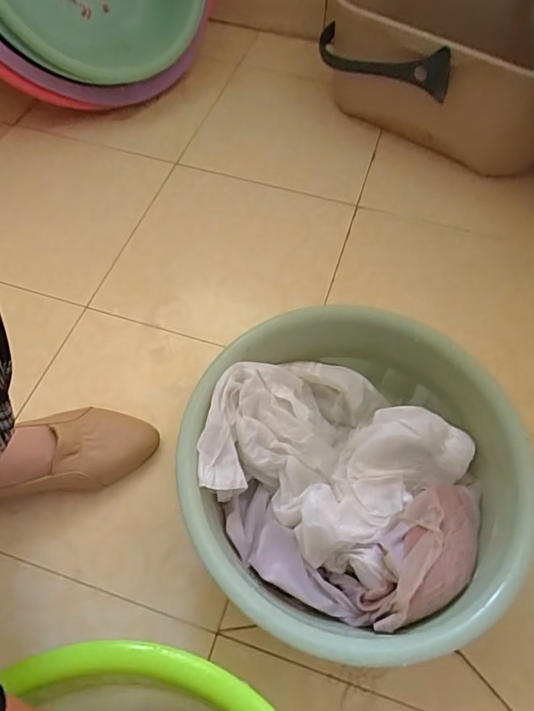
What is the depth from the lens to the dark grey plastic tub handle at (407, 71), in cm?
73.4
